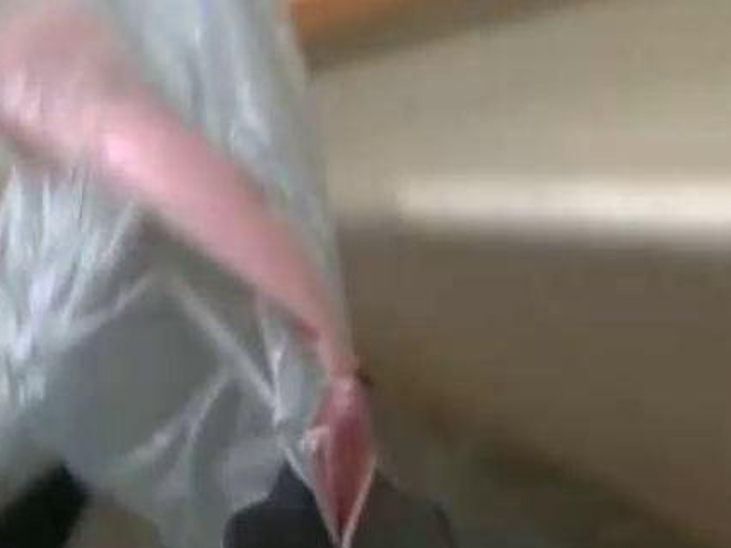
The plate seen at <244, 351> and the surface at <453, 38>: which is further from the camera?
No plate in view, so I can't say.
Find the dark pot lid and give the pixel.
I'd need a view that shows the dark pot lid, and this one doesn't.
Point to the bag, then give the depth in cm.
<159, 292>, 14 cm
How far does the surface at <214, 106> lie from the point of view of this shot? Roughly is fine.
From the look of it, the surface at <214, 106> is 14 cm from the camera.
